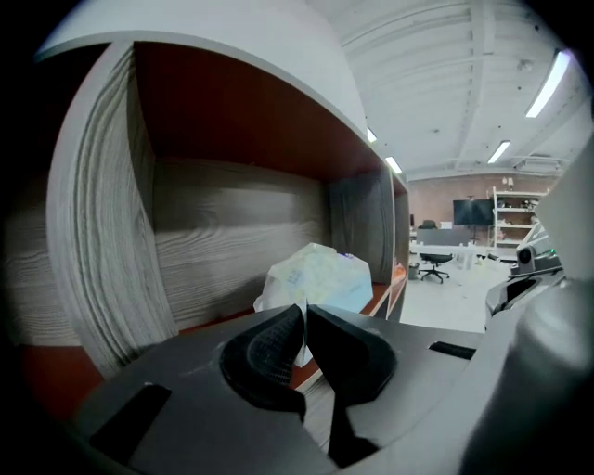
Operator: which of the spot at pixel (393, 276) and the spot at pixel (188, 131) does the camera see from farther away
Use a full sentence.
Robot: Out of the spot at pixel (393, 276) and the spot at pixel (188, 131), the one further from the camera is the spot at pixel (393, 276).
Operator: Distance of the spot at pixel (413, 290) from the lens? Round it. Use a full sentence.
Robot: The distance from the camera to the spot at pixel (413, 290) is 1.92 m.
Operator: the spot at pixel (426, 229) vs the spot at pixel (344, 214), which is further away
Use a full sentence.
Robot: Looking at the spot at pixel (426, 229) and the spot at pixel (344, 214), the one further back is the spot at pixel (426, 229).
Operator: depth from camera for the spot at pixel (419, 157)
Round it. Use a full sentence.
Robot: The spot at pixel (419, 157) lies at roughly 2.83 m from the camera.
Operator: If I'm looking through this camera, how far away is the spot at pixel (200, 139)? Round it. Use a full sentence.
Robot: The range from the camera to the spot at pixel (200, 139) is 0.10 m.
